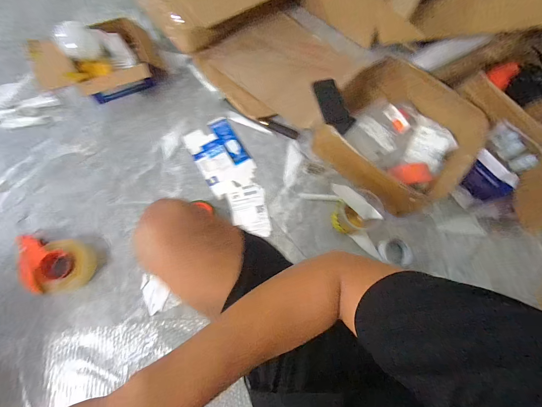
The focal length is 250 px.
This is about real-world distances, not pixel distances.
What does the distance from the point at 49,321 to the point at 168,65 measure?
0.858m

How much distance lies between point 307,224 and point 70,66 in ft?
2.953

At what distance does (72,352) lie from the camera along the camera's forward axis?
64.8cm

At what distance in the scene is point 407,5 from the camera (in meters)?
0.733

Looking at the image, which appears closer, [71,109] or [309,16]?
[71,109]

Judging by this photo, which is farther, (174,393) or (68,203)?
(68,203)

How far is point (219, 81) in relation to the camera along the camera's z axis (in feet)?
2.840

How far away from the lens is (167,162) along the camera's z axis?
31.73 inches

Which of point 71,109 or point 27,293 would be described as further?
point 71,109

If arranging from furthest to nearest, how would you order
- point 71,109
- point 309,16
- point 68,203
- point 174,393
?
point 309,16 → point 71,109 → point 68,203 → point 174,393

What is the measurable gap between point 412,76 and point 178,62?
0.791m

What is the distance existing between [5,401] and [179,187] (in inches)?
25.42

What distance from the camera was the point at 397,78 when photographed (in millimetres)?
841

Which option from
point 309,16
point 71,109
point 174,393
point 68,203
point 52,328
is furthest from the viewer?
point 309,16

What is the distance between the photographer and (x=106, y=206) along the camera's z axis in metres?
0.746

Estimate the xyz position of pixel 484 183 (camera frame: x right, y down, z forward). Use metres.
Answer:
(0.653, -0.062, 0.770)

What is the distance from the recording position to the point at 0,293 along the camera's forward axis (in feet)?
2.210

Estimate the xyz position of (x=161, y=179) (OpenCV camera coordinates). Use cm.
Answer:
(-34.4, -7.4, 78.7)

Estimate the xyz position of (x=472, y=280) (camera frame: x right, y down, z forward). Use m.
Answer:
(0.605, 0.232, 0.756)

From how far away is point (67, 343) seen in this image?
2.149ft

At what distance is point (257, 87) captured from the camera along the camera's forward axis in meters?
0.868

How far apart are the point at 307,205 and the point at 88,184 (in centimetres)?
67.3

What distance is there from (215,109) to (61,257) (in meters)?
0.624
